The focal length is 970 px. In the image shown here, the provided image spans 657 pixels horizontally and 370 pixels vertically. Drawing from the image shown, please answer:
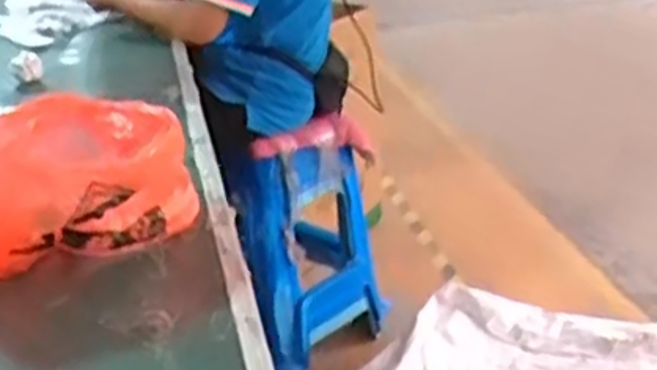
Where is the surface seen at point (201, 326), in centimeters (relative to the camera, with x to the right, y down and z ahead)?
(-10.5, 11.7, 80.3)

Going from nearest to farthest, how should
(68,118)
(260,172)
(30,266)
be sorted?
1. (30,266)
2. (68,118)
3. (260,172)

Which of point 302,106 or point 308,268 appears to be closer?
point 302,106

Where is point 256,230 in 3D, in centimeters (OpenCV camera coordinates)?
(-13.1, 8.4, 178.4)

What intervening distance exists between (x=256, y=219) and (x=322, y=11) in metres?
0.394

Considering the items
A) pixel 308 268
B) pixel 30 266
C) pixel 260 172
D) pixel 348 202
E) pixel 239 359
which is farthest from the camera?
pixel 308 268

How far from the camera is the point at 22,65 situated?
1.453m

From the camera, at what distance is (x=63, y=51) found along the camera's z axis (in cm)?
168.5

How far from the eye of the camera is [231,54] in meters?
1.727

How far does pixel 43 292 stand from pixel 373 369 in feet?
2.799

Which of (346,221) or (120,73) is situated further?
(346,221)

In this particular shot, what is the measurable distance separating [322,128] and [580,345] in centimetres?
62.1

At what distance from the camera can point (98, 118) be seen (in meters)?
1.042

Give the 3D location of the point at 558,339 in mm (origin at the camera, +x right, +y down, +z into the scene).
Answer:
(438, 294, 1876)

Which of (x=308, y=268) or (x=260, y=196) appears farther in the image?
(x=308, y=268)

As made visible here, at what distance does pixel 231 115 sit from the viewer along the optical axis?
173.4 cm

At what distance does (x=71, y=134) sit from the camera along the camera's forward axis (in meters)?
1.036

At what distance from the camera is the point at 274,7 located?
1685 millimetres

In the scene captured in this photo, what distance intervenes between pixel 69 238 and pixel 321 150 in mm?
989

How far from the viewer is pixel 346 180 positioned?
6.301 ft

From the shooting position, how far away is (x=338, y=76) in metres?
1.903

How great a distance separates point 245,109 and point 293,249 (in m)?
0.268

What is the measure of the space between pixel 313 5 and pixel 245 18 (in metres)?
0.137
